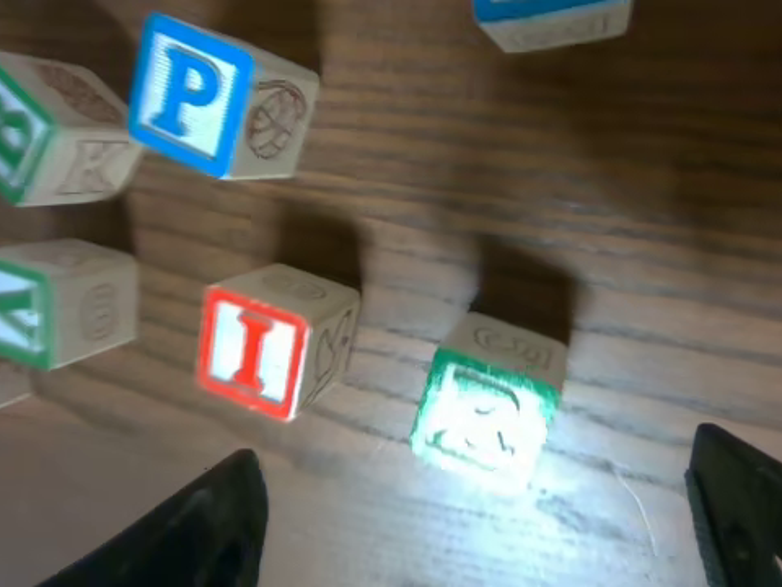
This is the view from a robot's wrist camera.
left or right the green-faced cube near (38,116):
left
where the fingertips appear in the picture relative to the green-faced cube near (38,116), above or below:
below
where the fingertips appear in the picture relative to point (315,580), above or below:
above
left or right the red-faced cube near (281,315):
left
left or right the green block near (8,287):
left
